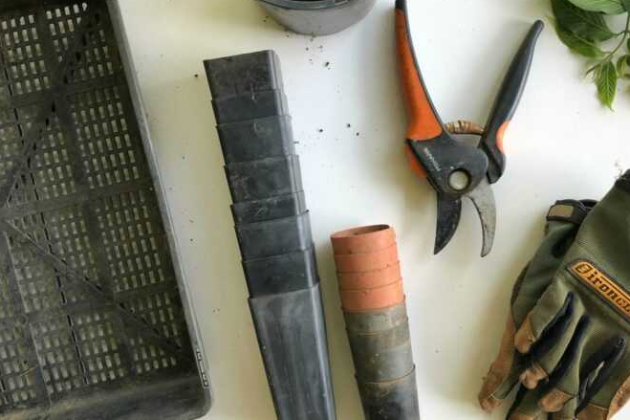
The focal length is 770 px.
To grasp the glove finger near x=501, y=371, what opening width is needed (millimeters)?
The estimated width of the glove finger near x=501, y=371 is 22 mm.
